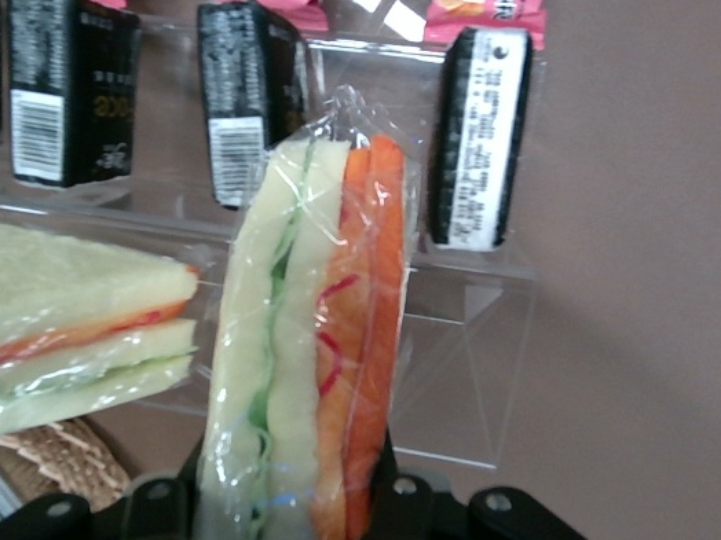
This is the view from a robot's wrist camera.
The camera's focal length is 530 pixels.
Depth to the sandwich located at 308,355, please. 5 in
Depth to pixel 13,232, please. 7 in
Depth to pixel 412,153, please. 12 in
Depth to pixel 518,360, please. 14 in
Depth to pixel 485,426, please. 14 in
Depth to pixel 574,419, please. 14 in
